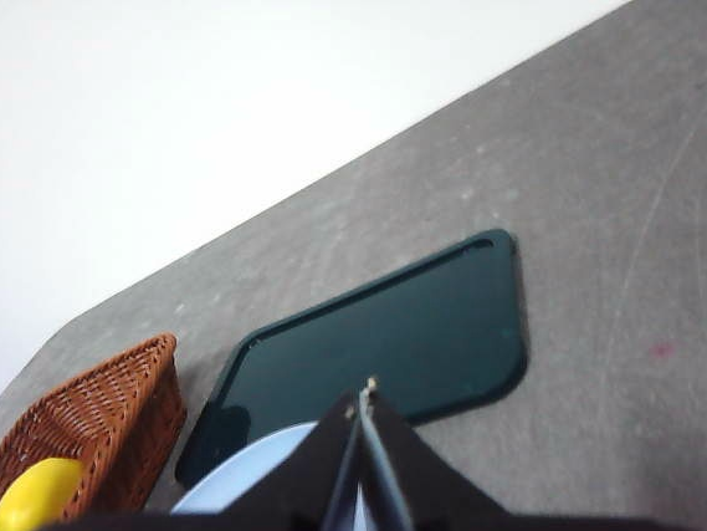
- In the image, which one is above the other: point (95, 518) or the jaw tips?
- The jaw tips appear above point (95, 518) in the image.
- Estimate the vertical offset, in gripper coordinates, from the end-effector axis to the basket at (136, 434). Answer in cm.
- The TCP, moving up or down in the gripper frame to center on the basket at (136, 434), needs to go 16.4 cm down.
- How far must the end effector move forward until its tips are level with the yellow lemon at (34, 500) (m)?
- To be level with the yellow lemon at (34, 500), the gripper must still advance 0.196 m.
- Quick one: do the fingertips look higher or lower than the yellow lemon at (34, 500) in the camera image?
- In the camera image, the fingertips appear higher than the yellow lemon at (34, 500).
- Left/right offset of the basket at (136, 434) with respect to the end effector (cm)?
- The left/right displacement of the basket at (136, 434) relative to the tool tip is 16.0 cm left.
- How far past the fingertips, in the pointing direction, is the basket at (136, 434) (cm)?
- To be level with the basket at (136, 434), the gripper must still advance 23.4 cm.
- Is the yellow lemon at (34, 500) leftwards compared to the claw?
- Yes
